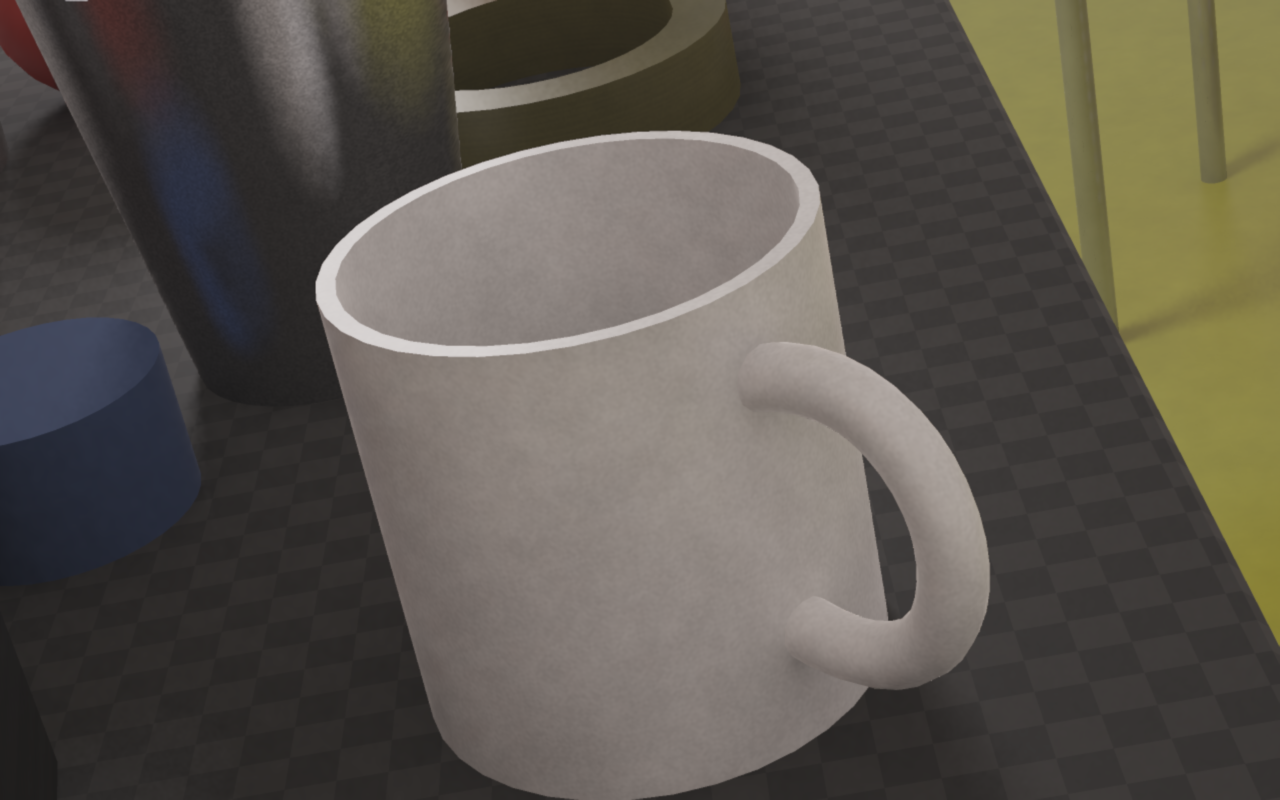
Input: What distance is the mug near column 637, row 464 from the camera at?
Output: Approx. 31.9 cm
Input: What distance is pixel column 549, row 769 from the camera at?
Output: Approx. 34.8 cm
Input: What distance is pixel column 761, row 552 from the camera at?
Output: Approx. 33.3 cm
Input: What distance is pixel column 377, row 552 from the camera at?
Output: Approx. 42.6 cm
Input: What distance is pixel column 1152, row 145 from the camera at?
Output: Approx. 258.5 cm
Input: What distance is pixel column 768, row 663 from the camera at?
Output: Approx. 34.1 cm
